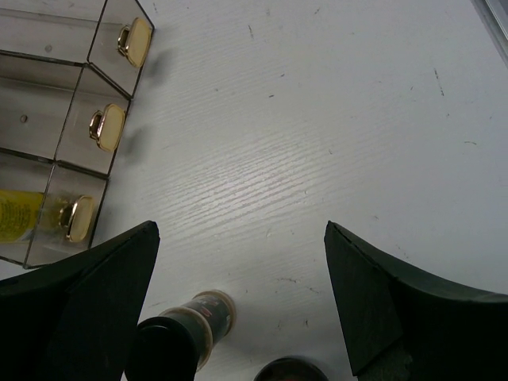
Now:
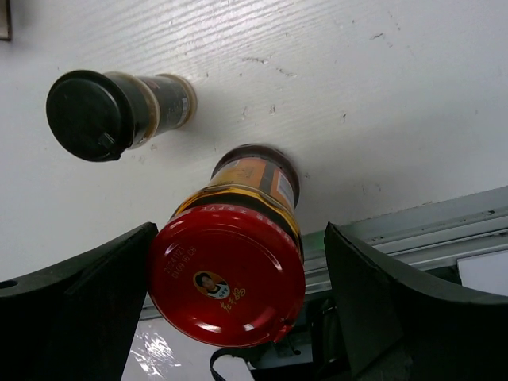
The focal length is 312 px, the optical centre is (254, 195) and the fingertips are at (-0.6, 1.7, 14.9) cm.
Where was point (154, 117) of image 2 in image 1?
[209, 347]
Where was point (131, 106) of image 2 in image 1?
[195, 345]
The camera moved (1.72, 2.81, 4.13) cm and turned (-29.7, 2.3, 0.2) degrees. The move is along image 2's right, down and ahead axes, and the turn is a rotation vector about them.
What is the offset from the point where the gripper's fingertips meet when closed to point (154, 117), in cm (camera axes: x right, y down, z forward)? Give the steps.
Same point in image 1: (209, 347)
Lens distortion: small
With the camera's turn undone = (209, 347) rotated by (29.7, -2.3, -0.2) degrees = (201, 175)
Parallax in y = 175 - 117 = 58 px
Pixels from centre = 175 - 195 = -20 px
Depth = (focal length * move down - pixels from centre * move ahead) / parallax = (312 * 2.81 - (-20) * 4.13) / 58 = (876.72 - (-82.6)) / 58 = 959.32 / 58 = 16.5 cm
Right of the camera = (x - centre x) * depth / focal length = (154 - 254) * 16.5 / 312 = -5.3 cm
Down from the camera = (y - centre y) * depth / focal length = (117 - 195) * 16.5 / 312 = -4.1 cm
From the fingertips = (right, down, depth) - fingertips = (-5.3, -4.1, 16.5) - (-0.6, 1.7, 14.9) = (-4.7, -5.8, 1.6) cm
If I closed now, would that point be between the fingertips? no
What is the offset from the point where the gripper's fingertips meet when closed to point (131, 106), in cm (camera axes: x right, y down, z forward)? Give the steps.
Same point in image 1: (195, 345)
Lens distortion: small
With the camera's turn undone = (195, 345) rotated by (29.7, -2.3, -0.2) degrees = (188, 174)
Parallax in y = 174 - 106 = 68 px
Pixels from centre = 174 - 195 = -21 px
Depth = (focal length * move down - pixels from centre * move ahead) / parallax = (312 * 2.81 - (-21) * 4.13) / 68 = (876.72 - (-86.73)) / 68 = 963.45 / 68 = 14.2 cm
Right of the camera = (x - centre x) * depth / focal length = (131 - 254) * 14.2 / 312 = -5.6 cm
Down from the camera = (y - centre y) * depth / focal length = (106 - 195) * 14.2 / 312 = -4.1 cm
From the fingertips = (right, down, depth) - fingertips = (-5.6, -4.1, 14.2) - (-0.6, 1.7, 14.9) = (-5.0, -5.8, -0.7) cm
If I closed now, would that point be between the fingertips? no
